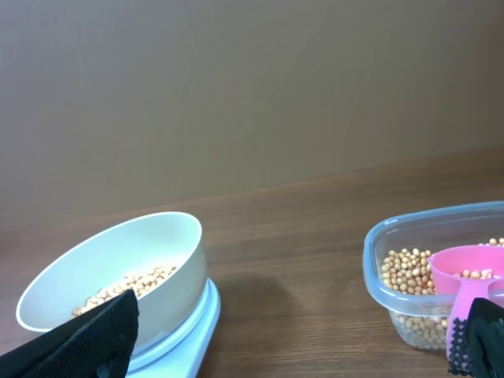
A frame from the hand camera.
Query: How far away along the pointing direction is the scale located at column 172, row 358 from the gripper fingertips?
A: 0.139 m
B: 0.219 m
Result: A
Query: What move in the plane perpendicular to the gripper's axis makes the tool tip face the scale head-on?
A: 0.118 m to the left, 0.193 m up
B: 0.118 m to the left, 0.193 m down
C: 0.118 m to the right, 0.193 m down
D: 0.118 m to the right, 0.193 m up
Result: B
Query: From the jaws, how far left or right is the scoop?
A: 0.149 m to the right
B: 0.149 m to the left
Result: A
Query: Operator check: the bowl located at column 155, row 240 left or right of TCP?
A: right
B: left
Result: B
